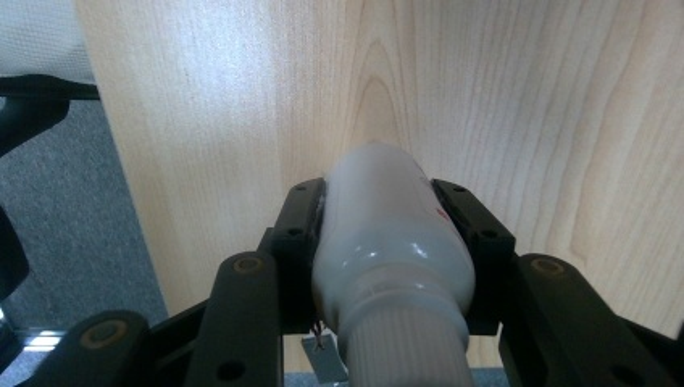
1. Can you see whether the spot at (x=588, y=224) or the spot at (x=252, y=81) is farther from the camera?
spot at (x=588, y=224)
2. Can you see whether the spot at (x=49, y=303) or the spot at (x=273, y=176) is farther from the camera?
spot at (x=49, y=303)
3. Can you see whether the spot at (x=147, y=226) or the spot at (x=367, y=318) is farther from the camera?
spot at (x=147, y=226)
4. i need the depth for the spot at (x=613, y=265)
Give it in mm. Just the number.
211
5. What's the spatial distance between the spot at (x=613, y=265) and the spot at (x=252, y=81)? Give it in mm. Just the number.
232
6. Between the spot at (x=367, y=318) and the spot at (x=588, y=224), what's the distance? Give it in mm. Just the number.
194
7. How far is the spot at (x=273, y=176) away from the spot at (x=147, y=226)? Give it in mm. Just the number.
76
